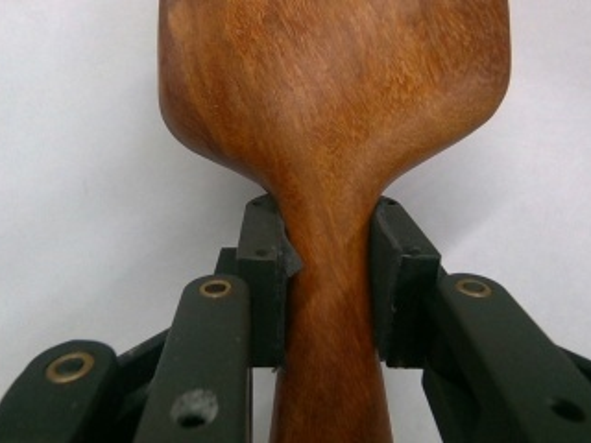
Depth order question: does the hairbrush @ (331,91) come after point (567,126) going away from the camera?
No.
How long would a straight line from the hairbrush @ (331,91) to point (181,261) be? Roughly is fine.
~8 centimetres.
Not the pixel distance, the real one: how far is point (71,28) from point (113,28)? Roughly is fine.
~2 centimetres.
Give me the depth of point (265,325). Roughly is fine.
~7 centimetres.
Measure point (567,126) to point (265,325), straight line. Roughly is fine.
~16 centimetres.
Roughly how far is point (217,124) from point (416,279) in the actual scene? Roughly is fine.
~5 centimetres.
